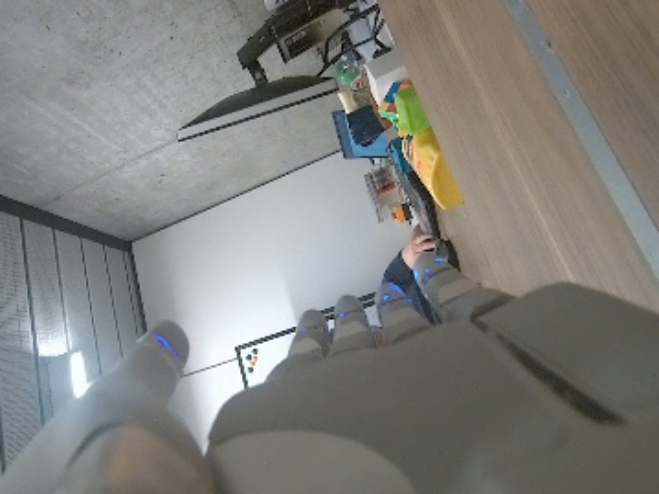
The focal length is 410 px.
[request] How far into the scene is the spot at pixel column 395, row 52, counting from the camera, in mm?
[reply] ~769 millimetres.
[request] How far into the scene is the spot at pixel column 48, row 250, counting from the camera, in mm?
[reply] ~1748 millimetres.
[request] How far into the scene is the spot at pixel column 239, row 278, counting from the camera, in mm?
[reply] ~2370 millimetres.
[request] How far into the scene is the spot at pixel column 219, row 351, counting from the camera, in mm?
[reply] ~2295 millimetres.
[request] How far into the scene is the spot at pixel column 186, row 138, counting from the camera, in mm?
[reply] ~892 millimetres.
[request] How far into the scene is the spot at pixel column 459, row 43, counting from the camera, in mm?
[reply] ~364 millimetres.
